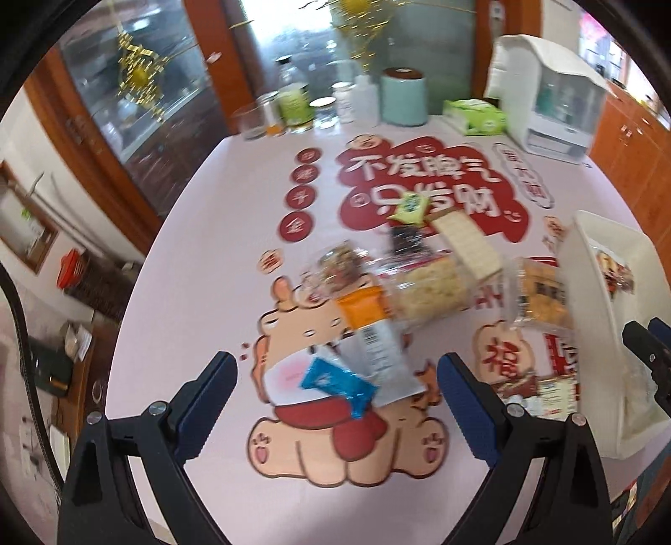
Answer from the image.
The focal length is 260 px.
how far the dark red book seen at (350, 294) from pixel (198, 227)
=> no dark red book in view
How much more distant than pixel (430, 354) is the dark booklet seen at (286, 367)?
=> not found
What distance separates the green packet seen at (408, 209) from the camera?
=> about 12.8 inches
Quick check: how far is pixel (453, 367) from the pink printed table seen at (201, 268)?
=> about 14.0 inches
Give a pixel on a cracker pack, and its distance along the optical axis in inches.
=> (470, 247), 11.2 inches
